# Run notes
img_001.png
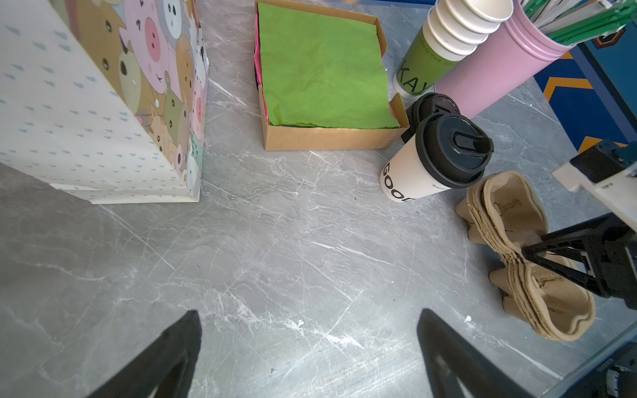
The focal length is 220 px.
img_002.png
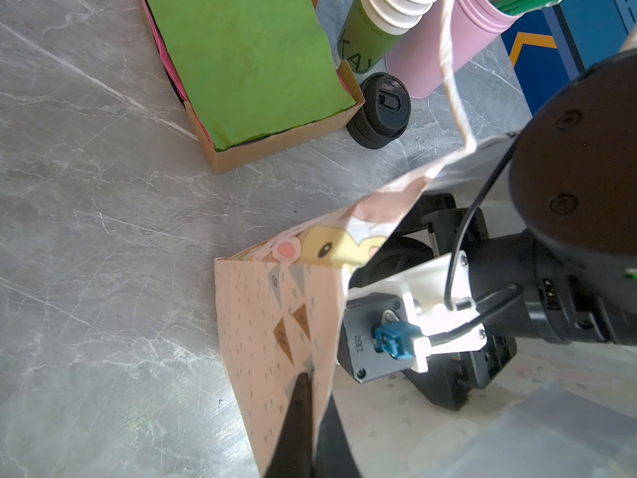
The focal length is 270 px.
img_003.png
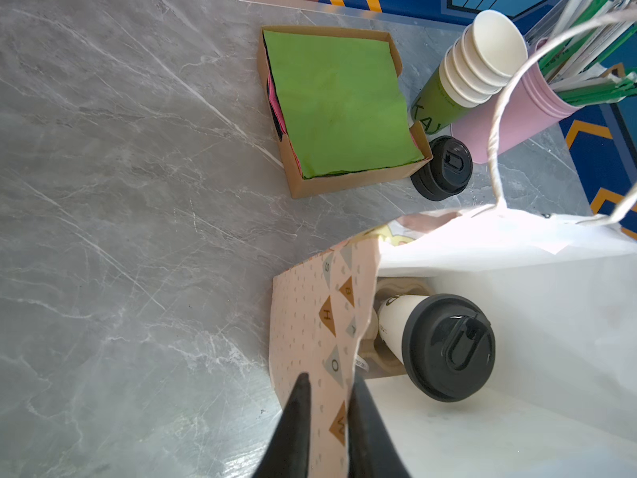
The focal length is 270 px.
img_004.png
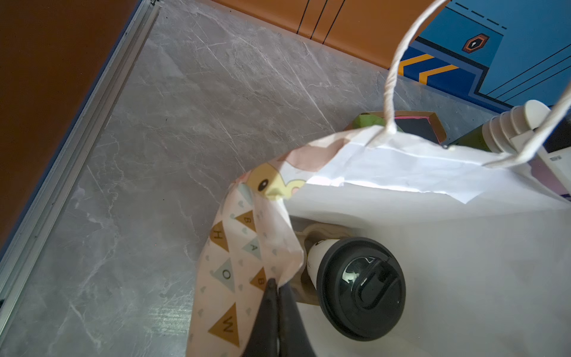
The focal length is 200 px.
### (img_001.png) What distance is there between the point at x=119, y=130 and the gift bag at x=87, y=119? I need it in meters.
0.015 m

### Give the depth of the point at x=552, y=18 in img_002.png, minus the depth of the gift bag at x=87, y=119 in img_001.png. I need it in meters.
0.447 m

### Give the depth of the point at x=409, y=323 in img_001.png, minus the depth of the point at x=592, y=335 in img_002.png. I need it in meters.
0.165 m

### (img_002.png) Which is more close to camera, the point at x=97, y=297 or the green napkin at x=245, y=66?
the point at x=97, y=297

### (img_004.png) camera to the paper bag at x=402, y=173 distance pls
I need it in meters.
0.113 m

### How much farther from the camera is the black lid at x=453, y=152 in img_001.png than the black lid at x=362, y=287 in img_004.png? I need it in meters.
0.044 m

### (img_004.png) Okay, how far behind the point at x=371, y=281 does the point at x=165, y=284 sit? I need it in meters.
0.065 m

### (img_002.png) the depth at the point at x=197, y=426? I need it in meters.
0.285 m

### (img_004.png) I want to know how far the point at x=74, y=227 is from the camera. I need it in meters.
0.257 m

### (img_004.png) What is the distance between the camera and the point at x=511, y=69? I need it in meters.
0.529 m

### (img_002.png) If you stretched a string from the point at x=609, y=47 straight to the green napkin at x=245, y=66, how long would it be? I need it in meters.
0.708 m

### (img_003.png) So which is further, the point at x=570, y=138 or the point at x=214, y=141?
the point at x=570, y=138

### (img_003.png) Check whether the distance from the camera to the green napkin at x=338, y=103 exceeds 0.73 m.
no

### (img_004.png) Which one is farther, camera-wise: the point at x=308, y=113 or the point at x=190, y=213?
the point at x=308, y=113

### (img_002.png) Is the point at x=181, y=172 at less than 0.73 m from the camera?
yes

